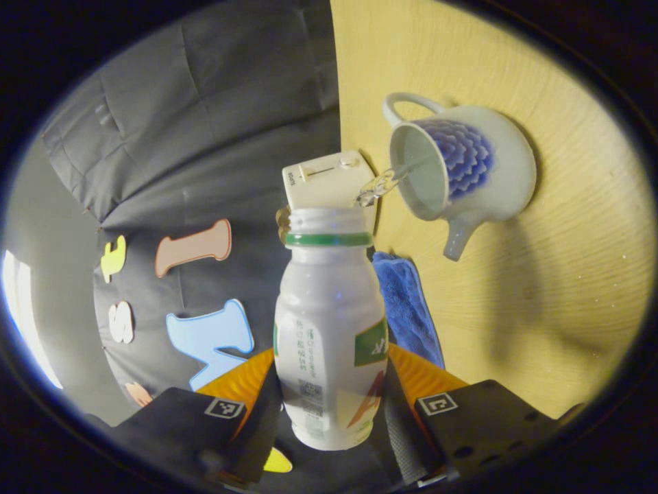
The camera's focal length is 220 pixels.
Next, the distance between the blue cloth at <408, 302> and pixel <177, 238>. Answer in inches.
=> 27.2 inches
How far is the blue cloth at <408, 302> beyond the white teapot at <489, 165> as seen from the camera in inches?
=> 10.2 inches
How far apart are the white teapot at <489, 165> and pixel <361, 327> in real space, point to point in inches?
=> 4.3 inches
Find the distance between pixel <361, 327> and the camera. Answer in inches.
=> 3.3 inches
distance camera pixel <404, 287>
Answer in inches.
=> 13.7 inches
